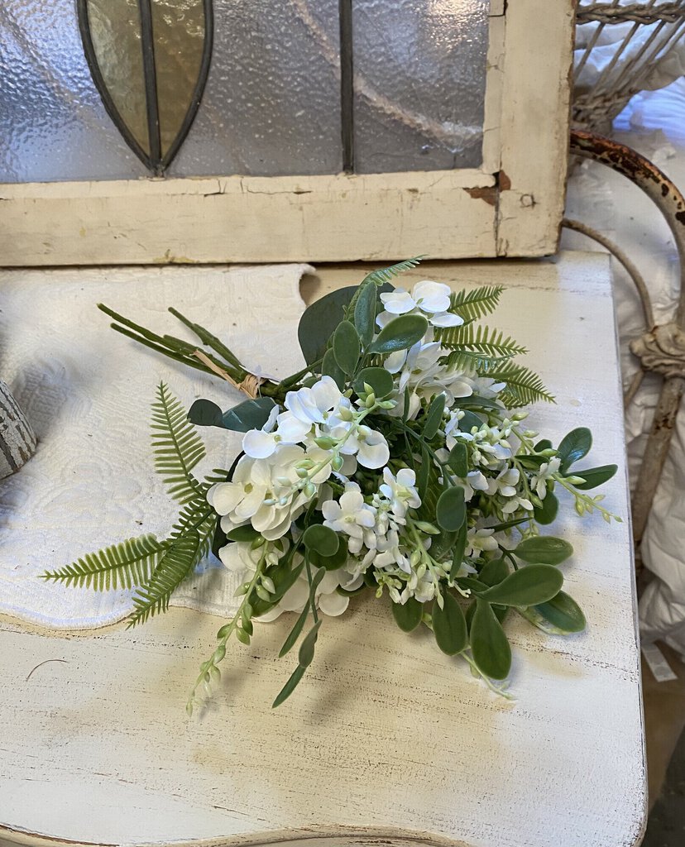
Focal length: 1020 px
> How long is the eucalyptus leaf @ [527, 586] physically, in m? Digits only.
0.039
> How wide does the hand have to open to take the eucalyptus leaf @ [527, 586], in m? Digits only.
0.018
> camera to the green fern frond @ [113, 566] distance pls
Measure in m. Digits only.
0.505
